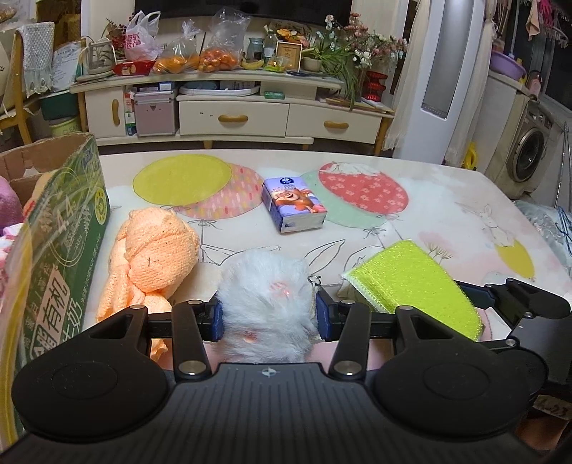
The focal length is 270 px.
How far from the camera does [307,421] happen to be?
0.048 m

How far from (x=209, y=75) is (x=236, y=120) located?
25.4cm

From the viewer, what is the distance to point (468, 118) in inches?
44.26

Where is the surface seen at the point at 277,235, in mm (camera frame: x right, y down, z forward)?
(-3, -13, 267)

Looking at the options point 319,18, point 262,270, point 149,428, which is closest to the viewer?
point 149,428

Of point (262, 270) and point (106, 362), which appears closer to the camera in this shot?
point (106, 362)

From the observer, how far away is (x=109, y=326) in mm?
83

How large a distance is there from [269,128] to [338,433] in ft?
4.230

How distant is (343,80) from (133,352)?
1.488 metres

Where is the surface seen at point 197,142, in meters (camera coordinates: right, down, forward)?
(-0.420, -0.537, 1.274)

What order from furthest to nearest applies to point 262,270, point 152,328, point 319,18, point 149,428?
point 319,18
point 262,270
point 152,328
point 149,428

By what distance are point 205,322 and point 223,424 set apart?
2.69 inches

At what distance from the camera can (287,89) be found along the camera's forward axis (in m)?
1.102

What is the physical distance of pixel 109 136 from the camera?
110.2cm

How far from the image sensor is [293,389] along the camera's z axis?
58 millimetres

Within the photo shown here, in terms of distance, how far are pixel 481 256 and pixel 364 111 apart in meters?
1.098

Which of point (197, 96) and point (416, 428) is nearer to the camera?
point (416, 428)

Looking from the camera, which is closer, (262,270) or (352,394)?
(352,394)

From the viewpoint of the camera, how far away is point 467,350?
2.44 inches

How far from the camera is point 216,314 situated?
121 millimetres

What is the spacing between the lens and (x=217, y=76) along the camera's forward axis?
3.269 ft

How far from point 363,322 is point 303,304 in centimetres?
4.7

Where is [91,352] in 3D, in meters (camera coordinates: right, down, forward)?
(-0.055, 0.030, 0.061)
